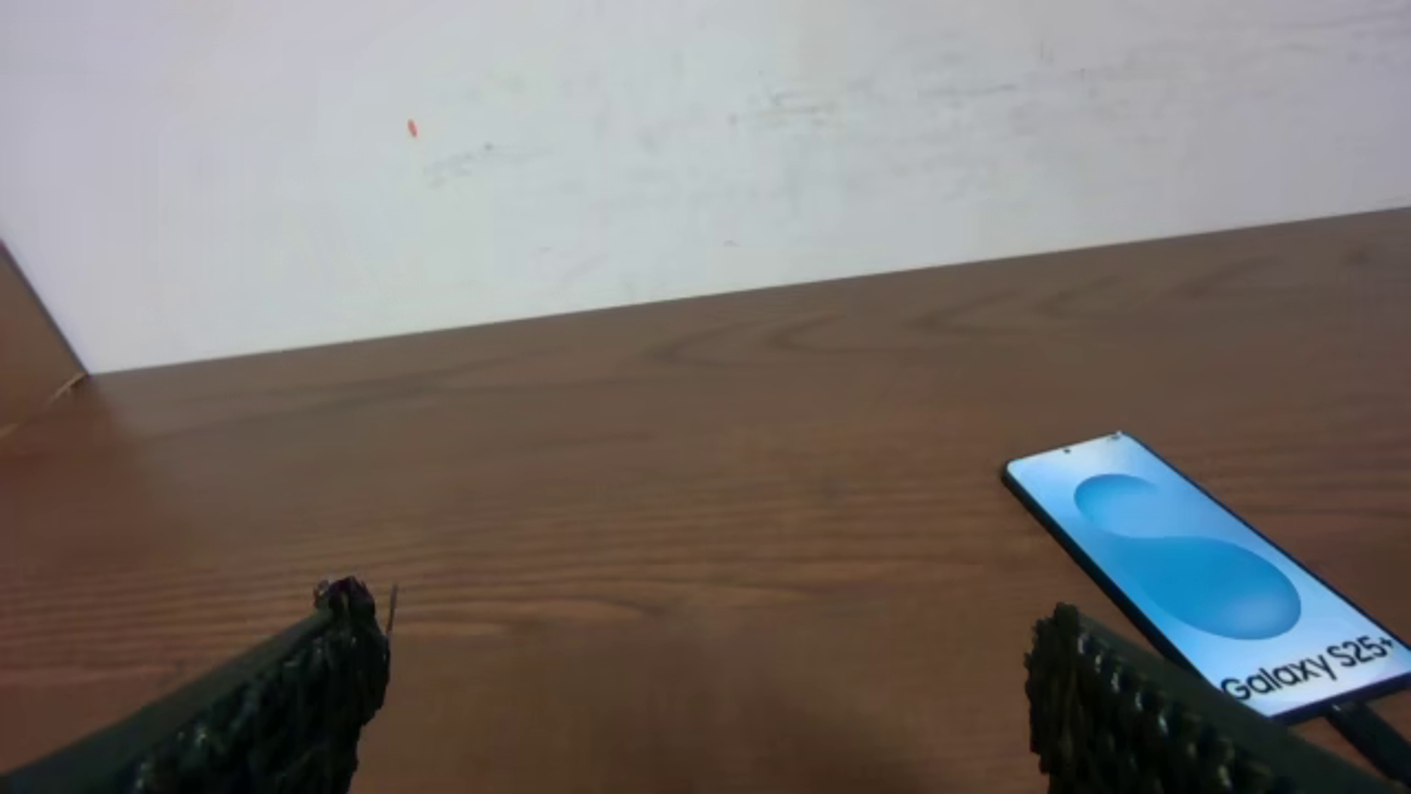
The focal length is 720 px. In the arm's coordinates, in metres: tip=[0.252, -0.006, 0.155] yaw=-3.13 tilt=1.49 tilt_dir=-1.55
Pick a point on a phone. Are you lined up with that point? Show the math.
Phone: at (1226, 605)
Spot straight below the gripper: below the picture
Error right in the picture ≈ 0.184 m
Error up in the picture ≈ 0.134 m
Picture right, in the arm's axes = (cos(yaw), sin(yaw)) = (cos(-3.13), sin(-3.13)) = (-1.000, -0.012)
Picture up, in the arm's axes = (-sin(yaw), cos(yaw)) = (0.012, -1.000)
Move = error right · picture right + error up · picture up = 0.184 · (-1.000, -0.012) + 0.134 · (0.012, -1.000) = (-0.182, -0.136) m
New position = tip + move = (0.252, -0.006) + (-0.182, -0.136) = (0.070, -0.142) m
Length of the move = √((-0.182)² + (-0.136)²) = 0.227 m
Lined up (within 0.02 m)? 0.227 ≥ 0.02, so no
